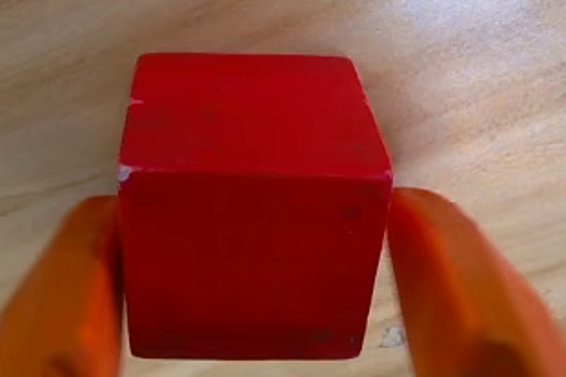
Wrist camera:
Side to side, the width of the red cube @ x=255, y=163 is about 0.039 m.
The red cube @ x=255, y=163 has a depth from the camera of 0.102 m.
